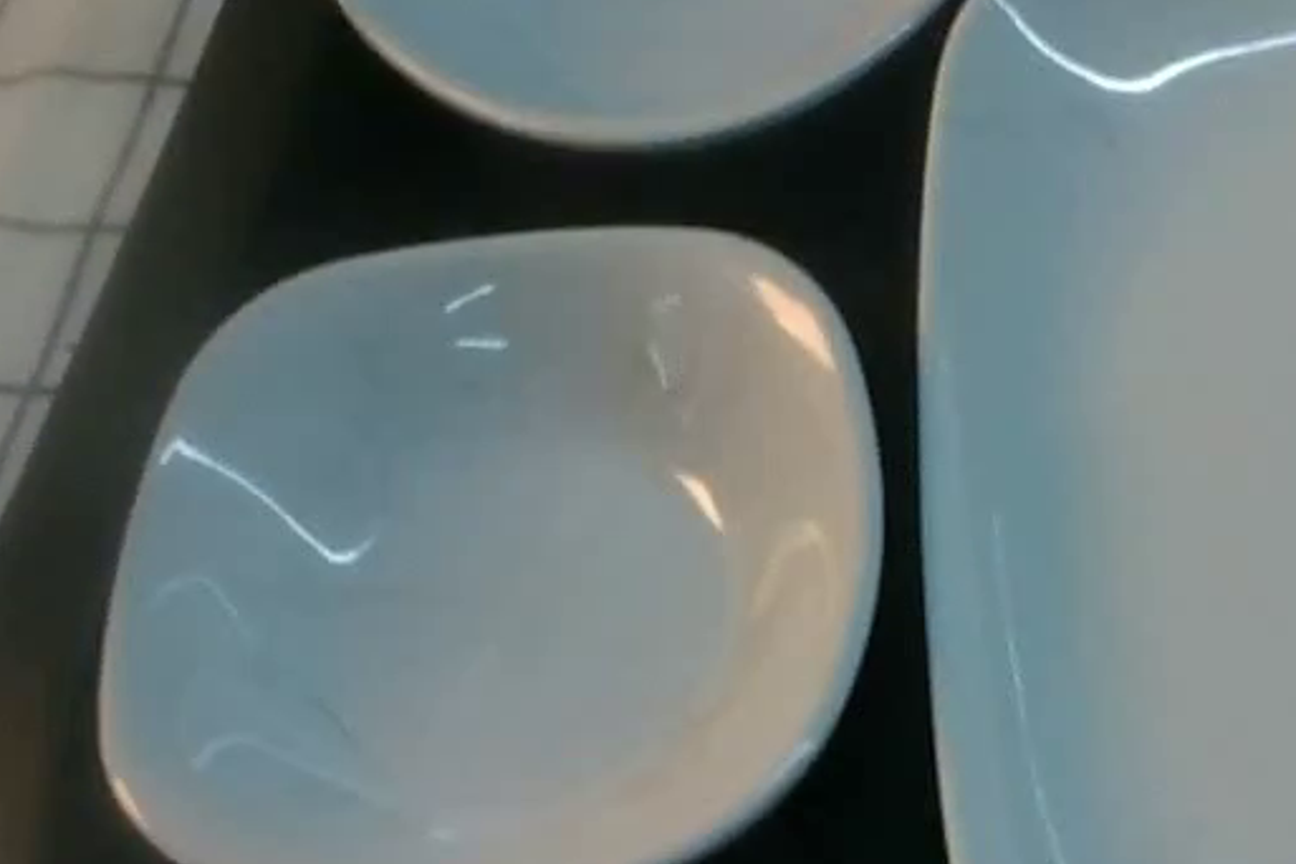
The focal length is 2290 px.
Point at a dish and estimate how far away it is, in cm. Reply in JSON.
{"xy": [509, 511], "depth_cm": 41.4}
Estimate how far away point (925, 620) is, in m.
0.38
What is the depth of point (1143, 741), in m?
0.36
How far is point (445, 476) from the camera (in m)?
0.41
